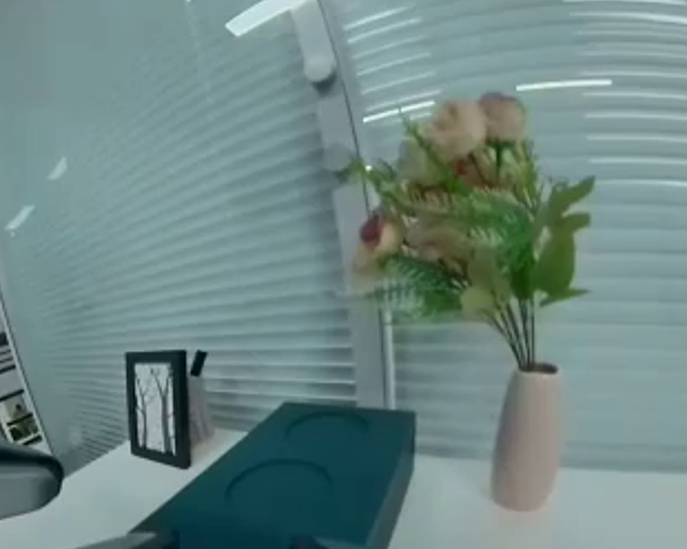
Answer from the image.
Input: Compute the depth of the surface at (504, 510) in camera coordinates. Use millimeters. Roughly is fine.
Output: 255 mm
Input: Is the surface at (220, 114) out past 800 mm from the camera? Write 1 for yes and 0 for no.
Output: 0
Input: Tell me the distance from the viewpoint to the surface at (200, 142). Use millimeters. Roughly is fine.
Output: 442 mm
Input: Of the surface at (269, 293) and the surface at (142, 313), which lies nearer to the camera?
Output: the surface at (269, 293)
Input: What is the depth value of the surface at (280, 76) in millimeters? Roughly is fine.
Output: 400 mm
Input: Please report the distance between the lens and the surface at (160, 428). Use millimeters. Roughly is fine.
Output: 350 mm
